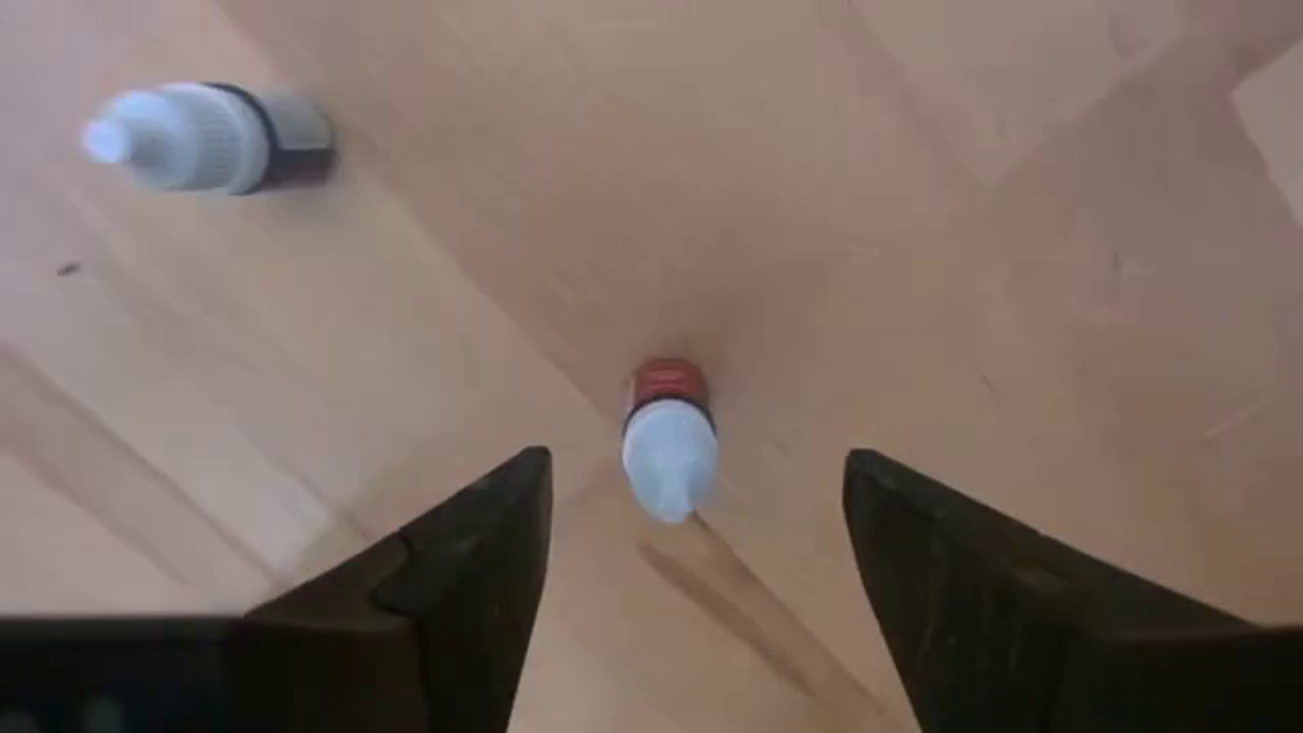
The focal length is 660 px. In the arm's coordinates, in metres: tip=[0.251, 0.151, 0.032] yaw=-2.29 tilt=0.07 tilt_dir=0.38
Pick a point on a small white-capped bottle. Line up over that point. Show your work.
Small white-capped bottle: at (196, 135)
Where the gripper would land: (715, 441)
Error right in the picture ≈ -0.083 m
Error up in the picture ≈ 0.054 m
Picture right, in the arm's axes = (cos(yaw), sin(yaw)) = (cos(-2.29), sin(-2.29)) = (-0.659, -0.752)
Picture up, in the arm's axes = (-sin(yaw), cos(yaw)) = (0.752, -0.659)
Move = error right × picture right + error up × picture up = -0.083 × (-0.659, -0.752) + 0.054 × (0.752, -0.659) = (0.095, 0.027) m
Goal = tip + move = (0.251, 0.151) + (0.095, 0.027) = (0.346, 0.178) m
Distance to move = √(0.095² + 0.027²) = 0.099 m
Already lined up (within 0.02 m)? 0.099 ≥ 0.02, so no
